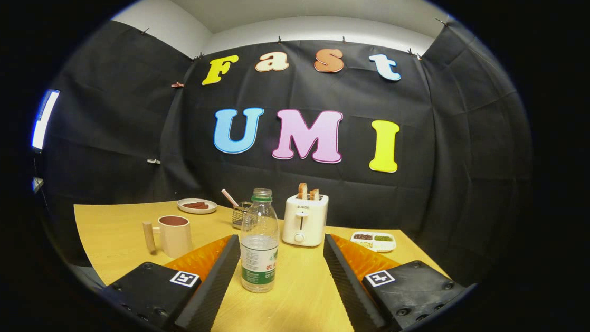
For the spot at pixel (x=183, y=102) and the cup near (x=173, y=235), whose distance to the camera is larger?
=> the spot at pixel (x=183, y=102)
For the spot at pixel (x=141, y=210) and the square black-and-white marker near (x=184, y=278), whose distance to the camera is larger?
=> the spot at pixel (x=141, y=210)
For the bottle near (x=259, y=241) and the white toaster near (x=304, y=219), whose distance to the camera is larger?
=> the white toaster
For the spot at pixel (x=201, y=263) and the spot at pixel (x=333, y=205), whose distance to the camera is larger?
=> the spot at pixel (x=333, y=205)
